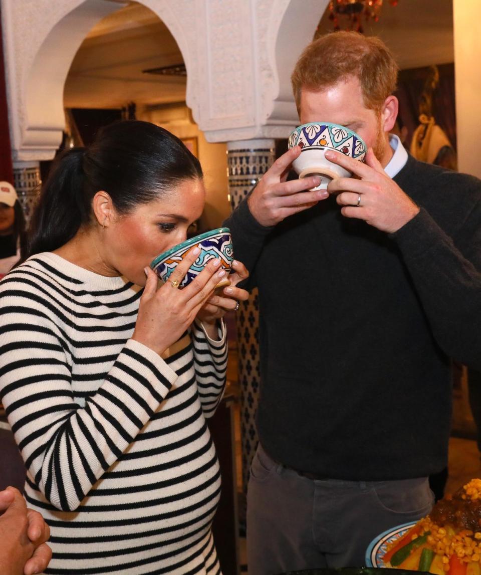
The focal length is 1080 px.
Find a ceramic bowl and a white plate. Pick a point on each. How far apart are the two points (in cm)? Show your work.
Ceramic bowl: pixel (207, 253), depth ≈ 177.3 cm
White plate: pixel (383, 544), depth ≈ 170.4 cm
Gap in the image plane ≈ 53.9 cm
Depth gap = 177.3 - 170.4 = 6.9 cm
Distance = sqrt(gap in the image plane^2 + depth gap^2) = sqrt(53.9^2 + 6.9^2) = 54.3 cm
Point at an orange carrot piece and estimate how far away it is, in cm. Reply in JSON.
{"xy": [402, 543], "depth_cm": 168.9}
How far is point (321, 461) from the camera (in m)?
2.030
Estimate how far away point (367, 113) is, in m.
1.971
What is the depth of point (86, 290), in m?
1.873
